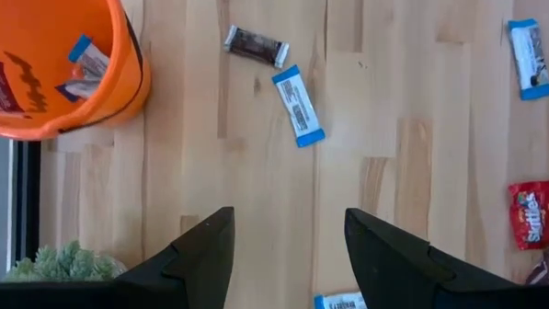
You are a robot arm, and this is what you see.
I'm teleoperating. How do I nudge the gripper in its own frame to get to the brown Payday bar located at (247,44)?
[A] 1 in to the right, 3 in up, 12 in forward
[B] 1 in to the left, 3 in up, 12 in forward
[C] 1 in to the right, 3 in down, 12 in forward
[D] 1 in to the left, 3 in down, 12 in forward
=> [B] 1 in to the left, 3 in up, 12 in forward
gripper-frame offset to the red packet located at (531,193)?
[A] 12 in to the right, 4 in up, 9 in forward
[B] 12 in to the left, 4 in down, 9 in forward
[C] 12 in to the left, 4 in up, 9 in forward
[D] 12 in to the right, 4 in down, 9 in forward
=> [D] 12 in to the right, 4 in down, 9 in forward
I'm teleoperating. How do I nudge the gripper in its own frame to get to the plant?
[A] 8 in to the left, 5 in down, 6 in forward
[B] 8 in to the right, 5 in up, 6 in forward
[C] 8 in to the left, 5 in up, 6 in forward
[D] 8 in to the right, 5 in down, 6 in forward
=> [A] 8 in to the left, 5 in down, 6 in forward
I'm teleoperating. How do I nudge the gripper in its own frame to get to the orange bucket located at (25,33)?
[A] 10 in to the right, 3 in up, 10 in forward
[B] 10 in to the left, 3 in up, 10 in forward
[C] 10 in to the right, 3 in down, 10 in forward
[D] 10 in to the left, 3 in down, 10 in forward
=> [B] 10 in to the left, 3 in up, 10 in forward
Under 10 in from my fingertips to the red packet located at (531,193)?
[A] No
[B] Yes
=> [A] No
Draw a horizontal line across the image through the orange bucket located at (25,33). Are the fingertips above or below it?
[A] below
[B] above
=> [A] below
